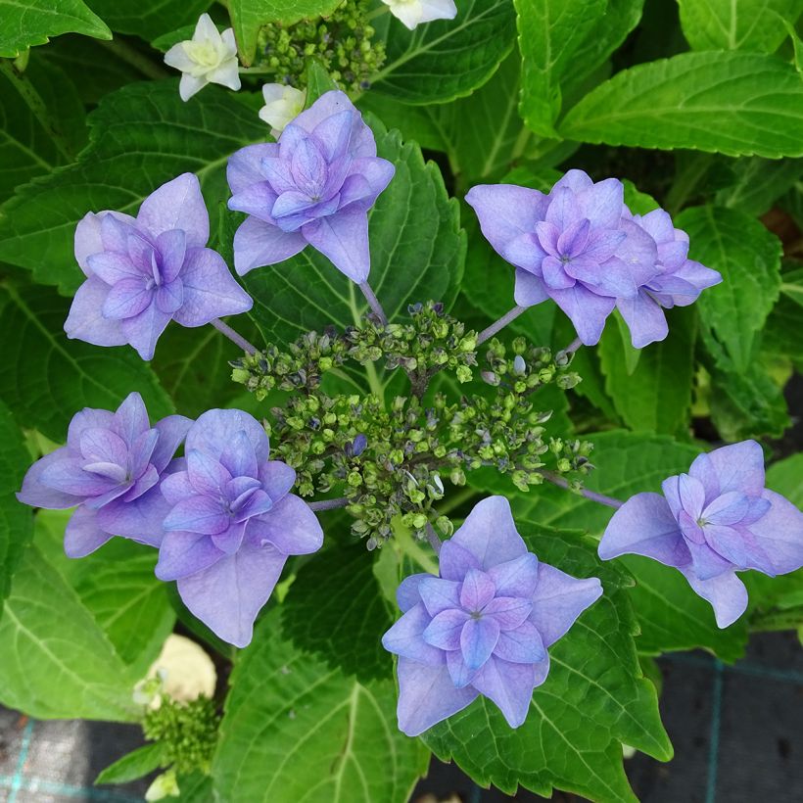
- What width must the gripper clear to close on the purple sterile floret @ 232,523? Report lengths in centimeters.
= 3.2
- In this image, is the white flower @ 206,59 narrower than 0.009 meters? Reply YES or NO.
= NO.
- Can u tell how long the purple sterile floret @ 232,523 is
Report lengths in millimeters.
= 48
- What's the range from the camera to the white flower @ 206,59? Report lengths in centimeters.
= 35.1
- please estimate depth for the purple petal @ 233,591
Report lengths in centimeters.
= 26.6
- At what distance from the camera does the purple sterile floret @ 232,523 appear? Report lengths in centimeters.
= 26.6
